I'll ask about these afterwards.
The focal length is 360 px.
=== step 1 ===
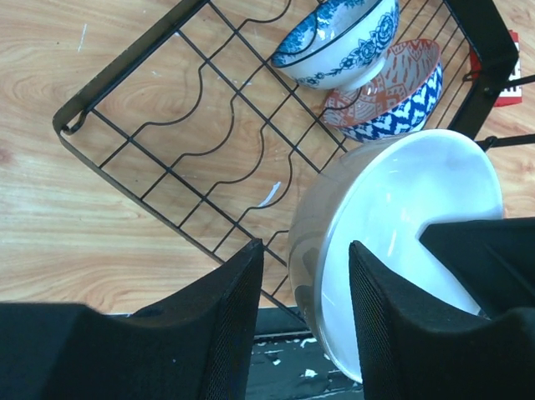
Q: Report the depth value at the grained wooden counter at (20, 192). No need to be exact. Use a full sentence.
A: The depth of the grained wooden counter at (20, 192) is 28cm.
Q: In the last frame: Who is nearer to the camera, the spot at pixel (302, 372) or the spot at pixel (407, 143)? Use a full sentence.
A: The spot at pixel (302, 372) and the spot at pixel (407, 143) differ in depth, and the closer of them is the spot at pixel (407, 143).
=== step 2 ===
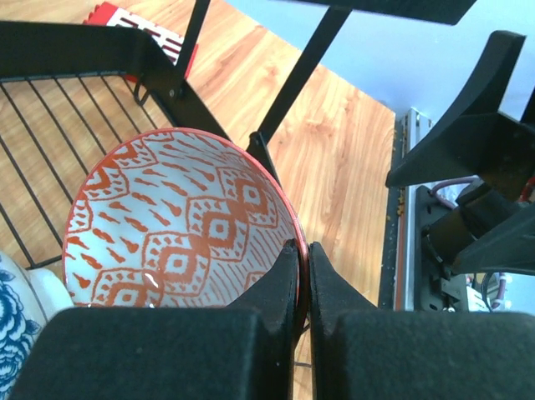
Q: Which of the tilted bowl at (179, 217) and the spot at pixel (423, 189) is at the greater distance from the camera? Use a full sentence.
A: Given the tilted bowl at (179, 217) and the spot at pixel (423, 189), the farther one from the lens is the spot at pixel (423, 189).
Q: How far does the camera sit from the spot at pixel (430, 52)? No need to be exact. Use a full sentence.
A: The distance between the lens and the spot at pixel (430, 52) is 56cm.
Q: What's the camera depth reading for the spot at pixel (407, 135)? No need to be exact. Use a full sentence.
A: From the look of it, the spot at pixel (407, 135) is 57cm from the camera.
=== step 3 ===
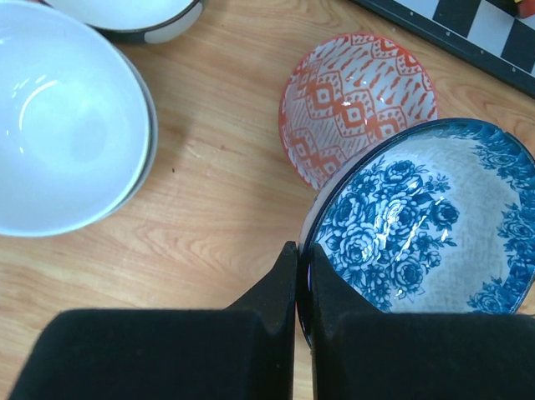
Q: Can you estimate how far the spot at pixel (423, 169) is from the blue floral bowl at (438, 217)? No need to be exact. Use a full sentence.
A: The direct distance between the blue floral bowl at (438, 217) and the spot at pixel (423, 169) works out to 3cm.
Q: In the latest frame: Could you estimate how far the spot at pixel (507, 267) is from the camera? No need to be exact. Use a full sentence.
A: The camera is separated from the spot at pixel (507, 267) by 16cm.
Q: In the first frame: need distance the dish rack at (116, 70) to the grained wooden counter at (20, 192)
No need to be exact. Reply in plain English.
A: Straight-line distance, the dish rack at (116, 70) to the grained wooden counter at (20, 192): 11cm.
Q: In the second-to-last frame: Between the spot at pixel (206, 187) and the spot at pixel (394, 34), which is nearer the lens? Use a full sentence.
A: In the depth comparison of the spot at pixel (394, 34) and the spot at pixel (206, 187), the closer one is the spot at pixel (206, 187).
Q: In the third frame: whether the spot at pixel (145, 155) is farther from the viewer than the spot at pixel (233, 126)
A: no
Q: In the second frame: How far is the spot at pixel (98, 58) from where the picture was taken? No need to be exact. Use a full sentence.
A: The photo places the spot at pixel (98, 58) at a depth of 32cm.
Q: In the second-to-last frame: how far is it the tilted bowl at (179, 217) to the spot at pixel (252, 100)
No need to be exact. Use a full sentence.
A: The distance of the tilted bowl at (179, 217) from the spot at pixel (252, 100) is about 28cm.
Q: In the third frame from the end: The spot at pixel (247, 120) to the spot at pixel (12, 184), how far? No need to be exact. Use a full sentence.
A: Going straight from the spot at pixel (247, 120) to the spot at pixel (12, 184) covers 18cm.
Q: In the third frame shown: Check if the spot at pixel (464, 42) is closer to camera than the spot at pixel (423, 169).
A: no
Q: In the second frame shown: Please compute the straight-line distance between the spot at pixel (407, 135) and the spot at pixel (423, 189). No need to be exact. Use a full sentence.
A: The spot at pixel (423, 189) lies at a distance from the spot at pixel (407, 135) of about 14cm.
